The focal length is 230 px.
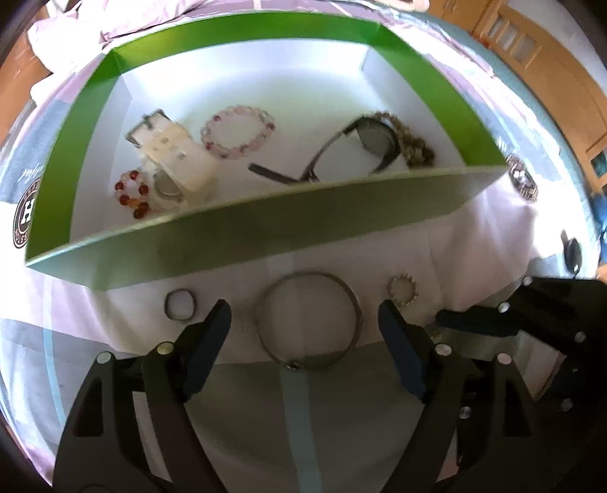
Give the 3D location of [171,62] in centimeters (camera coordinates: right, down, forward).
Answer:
(-12.6, -17.1, 14.5)

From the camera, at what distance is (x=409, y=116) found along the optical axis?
17.9 cm

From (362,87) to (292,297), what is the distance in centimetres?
21.9

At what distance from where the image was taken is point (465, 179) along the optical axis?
9.5cm

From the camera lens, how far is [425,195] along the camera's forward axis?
0.103 m

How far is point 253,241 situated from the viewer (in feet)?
0.331

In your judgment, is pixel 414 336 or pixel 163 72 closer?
pixel 414 336

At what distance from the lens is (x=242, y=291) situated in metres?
0.127

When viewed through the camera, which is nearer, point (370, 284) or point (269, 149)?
point (370, 284)

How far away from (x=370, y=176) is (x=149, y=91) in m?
0.241

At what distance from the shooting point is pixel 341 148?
0.168m

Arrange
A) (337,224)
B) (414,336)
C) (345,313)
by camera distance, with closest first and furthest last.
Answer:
(414,336), (337,224), (345,313)

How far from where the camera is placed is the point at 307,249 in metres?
0.139

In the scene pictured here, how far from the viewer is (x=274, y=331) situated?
122 millimetres

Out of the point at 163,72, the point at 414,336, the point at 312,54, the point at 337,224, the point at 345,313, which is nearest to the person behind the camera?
the point at 414,336

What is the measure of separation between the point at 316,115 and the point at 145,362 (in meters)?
0.201

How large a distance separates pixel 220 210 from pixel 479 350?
0.661 feet

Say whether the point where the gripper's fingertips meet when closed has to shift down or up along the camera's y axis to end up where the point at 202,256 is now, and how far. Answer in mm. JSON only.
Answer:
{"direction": "up", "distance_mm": 28}

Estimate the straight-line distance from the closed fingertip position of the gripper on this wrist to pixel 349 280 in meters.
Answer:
0.031

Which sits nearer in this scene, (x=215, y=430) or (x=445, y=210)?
(x=215, y=430)

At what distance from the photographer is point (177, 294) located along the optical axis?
0.120m

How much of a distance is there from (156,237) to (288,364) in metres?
0.094

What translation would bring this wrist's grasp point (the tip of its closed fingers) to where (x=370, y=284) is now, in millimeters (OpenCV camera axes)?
(41, -8, 7)

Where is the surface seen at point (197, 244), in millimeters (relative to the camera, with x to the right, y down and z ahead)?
(-42, 1, 85)

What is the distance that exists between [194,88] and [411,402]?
0.317 meters

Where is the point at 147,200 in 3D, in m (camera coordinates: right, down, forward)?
(-0.105, -0.028, 0.130)

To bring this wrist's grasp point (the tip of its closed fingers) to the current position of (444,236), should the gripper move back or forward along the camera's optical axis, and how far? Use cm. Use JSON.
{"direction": "forward", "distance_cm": 2.7}
